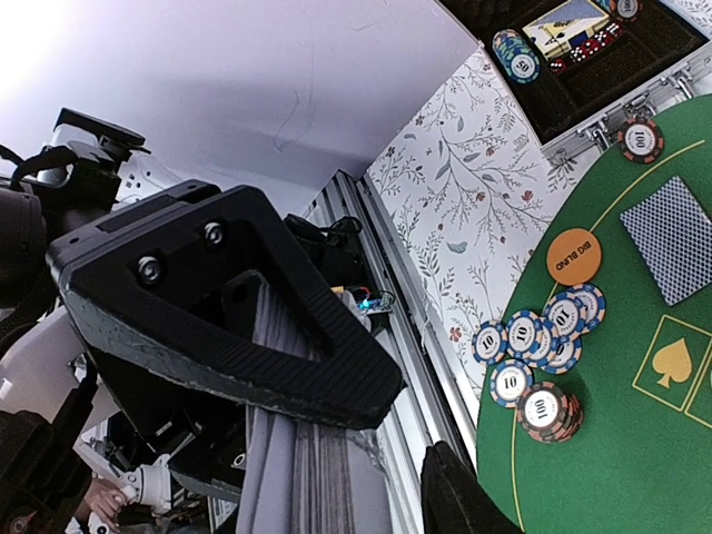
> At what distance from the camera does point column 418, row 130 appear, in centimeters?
about 49.9 centimeters
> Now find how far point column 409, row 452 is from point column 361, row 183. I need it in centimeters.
about 39.0 centimeters
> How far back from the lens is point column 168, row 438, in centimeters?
about 13.1 centimeters
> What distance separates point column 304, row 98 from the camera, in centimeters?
about 53.2 centimeters
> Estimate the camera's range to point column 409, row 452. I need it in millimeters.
about 335 millimeters
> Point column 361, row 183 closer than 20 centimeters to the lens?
no
